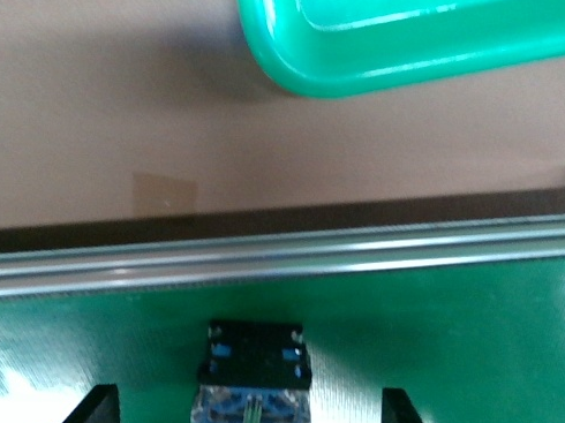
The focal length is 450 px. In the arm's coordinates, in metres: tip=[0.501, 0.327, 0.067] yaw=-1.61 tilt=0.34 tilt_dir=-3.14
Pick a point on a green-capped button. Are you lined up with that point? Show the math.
Green-capped button: pixel (250, 403)
Where the gripper would land: (255, 399)
Gap right in the picture ≈ -0.001 m
Gap up in the picture ≈ 0.012 m
Picture right, in the arm's axes = (cos(yaw), sin(yaw)) = (cos(-1.61), sin(-1.61)) = (-0.039, -0.999)
Picture up, in the arm's axes = (-sin(yaw), cos(yaw)) = (0.999, -0.039)
Move = gap right × picture right + gap up × picture up = -0.001 × (-0.039, -0.999) + 0.012 × (0.999, -0.039) = (0.012, 0.001) m
New position = tip + move = (0.501, 0.327) + (0.012, 0.001) = (0.513, 0.328) m
Distance to move = √(0.012² + 0.001²) = 0.012 m
Lined up (within 0.02 m)? 0.012 < 0.02, so yes
